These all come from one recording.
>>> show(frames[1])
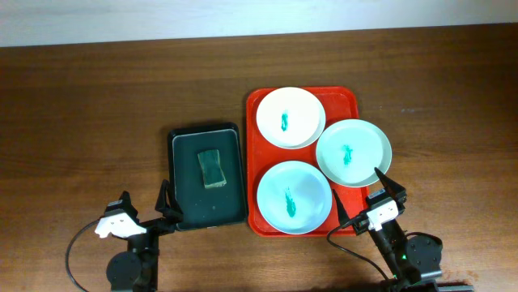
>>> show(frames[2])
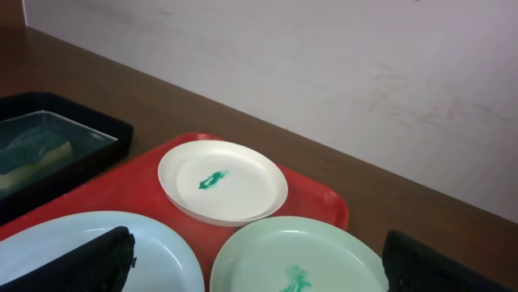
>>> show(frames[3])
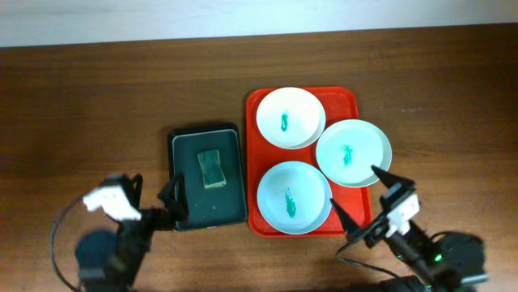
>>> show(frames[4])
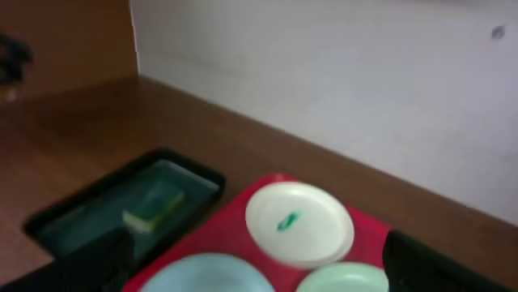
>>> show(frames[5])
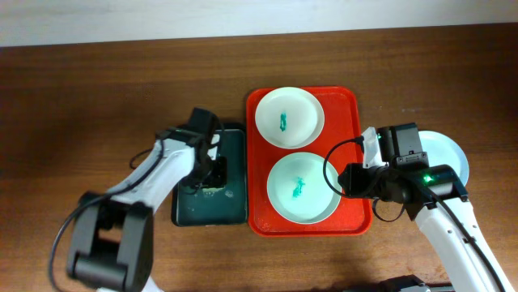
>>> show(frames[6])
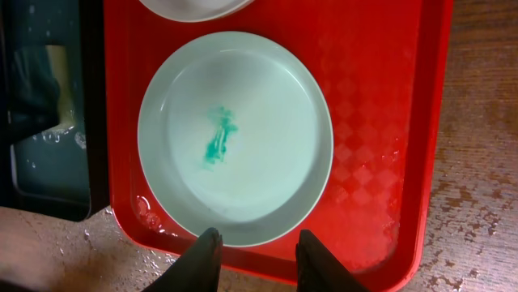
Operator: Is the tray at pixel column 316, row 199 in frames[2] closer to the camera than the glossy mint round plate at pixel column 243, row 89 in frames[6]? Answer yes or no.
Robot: no
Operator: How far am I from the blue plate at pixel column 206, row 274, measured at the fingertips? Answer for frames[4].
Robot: ~0.32 m
